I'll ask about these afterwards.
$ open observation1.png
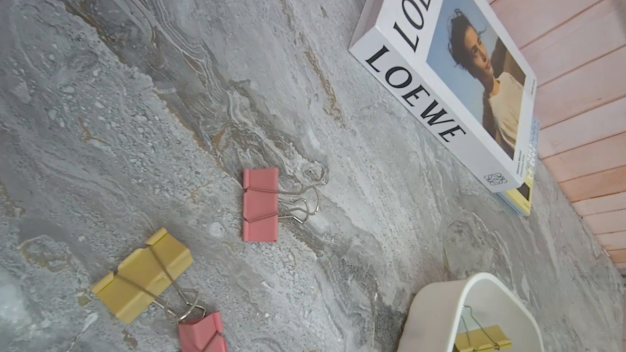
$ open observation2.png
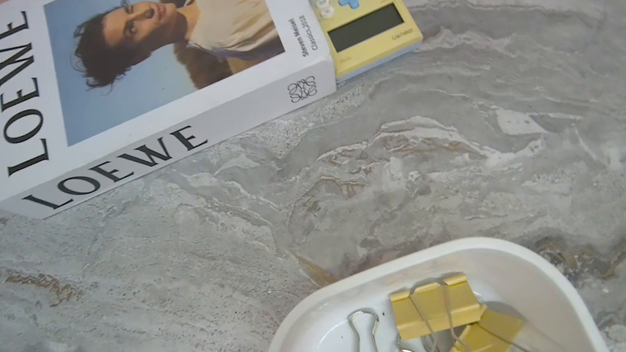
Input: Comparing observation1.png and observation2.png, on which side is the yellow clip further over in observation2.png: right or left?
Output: right
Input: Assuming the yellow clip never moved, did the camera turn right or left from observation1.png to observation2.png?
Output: left
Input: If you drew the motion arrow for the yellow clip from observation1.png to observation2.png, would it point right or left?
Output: right
